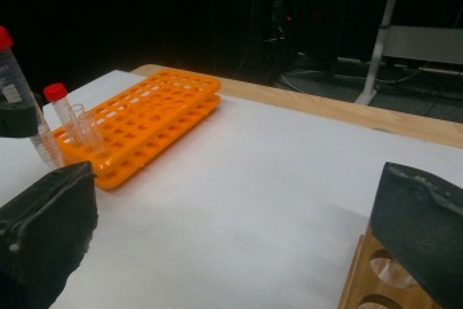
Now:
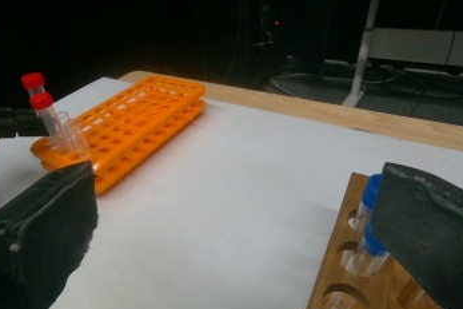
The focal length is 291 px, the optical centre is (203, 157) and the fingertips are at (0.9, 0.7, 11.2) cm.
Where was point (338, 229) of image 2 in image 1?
[370, 236]
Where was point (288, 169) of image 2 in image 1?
[307, 168]
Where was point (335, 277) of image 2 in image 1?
[370, 287]
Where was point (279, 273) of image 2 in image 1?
[299, 277]
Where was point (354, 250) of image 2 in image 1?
[389, 259]
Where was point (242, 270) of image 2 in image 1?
[260, 273]
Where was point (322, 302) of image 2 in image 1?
out of view
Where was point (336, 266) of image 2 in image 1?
[370, 276]
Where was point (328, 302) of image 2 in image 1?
out of view
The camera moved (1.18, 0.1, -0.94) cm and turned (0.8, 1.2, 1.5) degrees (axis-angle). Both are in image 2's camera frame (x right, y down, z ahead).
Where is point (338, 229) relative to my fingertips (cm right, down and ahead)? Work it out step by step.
In image 1: (370, 236)
Lens distortion: small
With the camera's turn undone = (370, 236) rotated by (-0.8, -1.2, -1.5) degrees = (365, 235)
Shift in x = 365 - 338 = 27 px
Pixels from centre = 365 - 203 = 162 px
Depth = (focal length * move right - pixels from centre * move ahead) / shift = (291 * 1.18 - 162 * (-0.94)) / 27 = (343.38 - (-152.28)) / 27 = 495.66 / 27 = 18.4 cm
Right of the camera = (x - centre x) * depth / focal length = (338 - 203) * 18.4 / 291 = 8.5 cm
Down from the camera = (y - centre y) * depth / focal length = (229 - 157) * 18.4 / 291 = 4.6 cm
Offset = (right, down, depth) - fingertips = (8.5, 4.6, 18.4) - (0.9, 0.7, 11.2) = (7.6, 3.9, 7.2) cm
Is that point where the fingertips would close? no
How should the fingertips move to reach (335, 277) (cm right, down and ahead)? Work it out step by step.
In image 1: (370, 287)
Lens distortion: small
With the camera's turn undone = (370, 287) rotated by (-0.8, -1.2, -1.5) degrees = (366, 286)
Shift in x = 366 - 335 = 31 px
Pixels from centre = 366 - 203 = 163 px
Depth = (focal length * move right - pixels from centre * move ahead) / shift = (291 * 1.18 - 163 * (-0.94)) / 31 = (343.38 - (-153.22)) / 31 = 496.6 / 31 = 16.0 cm
Right of the camera = (x - centre x) * depth / focal length = (335 - 203) * 16.0 / 291 = 7.3 cm
Down from the camera = (y - centre y) * depth / focal length = (277 - 157) * 16.0 / 291 = 6.6 cm
Offset = (right, down, depth) - fingertips = (7.3, 6.6, 16.0) - (0.9, 0.7, 11.2) = (6.4, 5.9, 4.8) cm
Is that point where the fingertips would close? no
